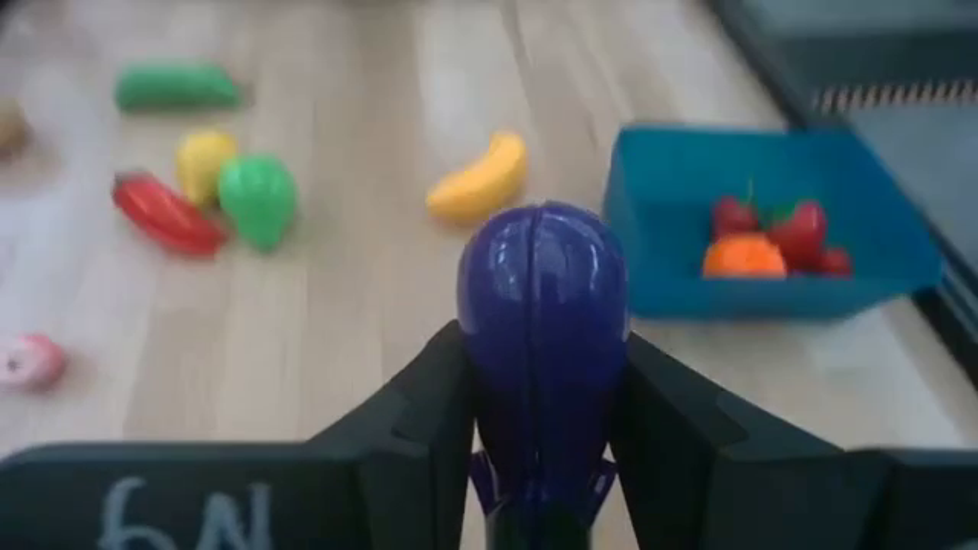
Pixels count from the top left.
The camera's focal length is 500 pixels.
### Suppose the red pepper seen at <161, 213> and the banana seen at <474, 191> swapped spots. In the image, which side of the banana would the red pepper seen at <161, 213> then be on: left or right?
right

### Taking x as the pixel column, increasing rightward, which object would argmax over x return: the red pepper seen at <161, 213> or the banana?
the banana

